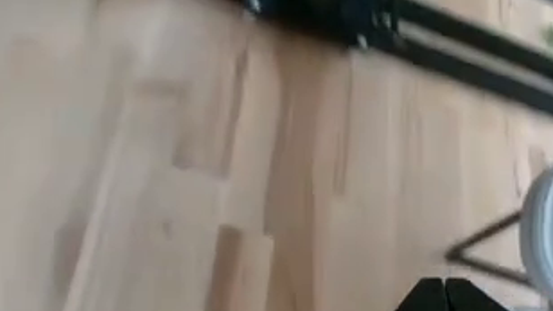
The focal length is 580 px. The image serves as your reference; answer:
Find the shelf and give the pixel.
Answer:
(485, 241)

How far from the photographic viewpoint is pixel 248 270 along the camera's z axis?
0.457m

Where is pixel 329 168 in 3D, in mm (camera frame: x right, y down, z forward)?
(48, 11, 522)

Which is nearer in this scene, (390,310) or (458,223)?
(390,310)

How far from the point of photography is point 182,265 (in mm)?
445

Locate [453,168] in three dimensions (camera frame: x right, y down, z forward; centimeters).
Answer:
(17.7, 1.2, 56.6)

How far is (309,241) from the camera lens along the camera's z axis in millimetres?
483

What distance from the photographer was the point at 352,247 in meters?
0.492

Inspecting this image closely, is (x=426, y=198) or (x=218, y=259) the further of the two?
(x=426, y=198)

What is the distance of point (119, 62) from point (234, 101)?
0.094 m

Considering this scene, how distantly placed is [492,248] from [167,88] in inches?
12.95

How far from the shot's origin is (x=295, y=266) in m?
0.469

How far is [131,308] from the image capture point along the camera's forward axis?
421 millimetres

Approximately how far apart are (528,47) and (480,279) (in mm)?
311

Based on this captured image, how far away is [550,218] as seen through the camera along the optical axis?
31.2cm

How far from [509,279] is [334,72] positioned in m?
0.263

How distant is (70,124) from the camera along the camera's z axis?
18.55 inches

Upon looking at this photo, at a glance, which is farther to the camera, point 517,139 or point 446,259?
point 517,139
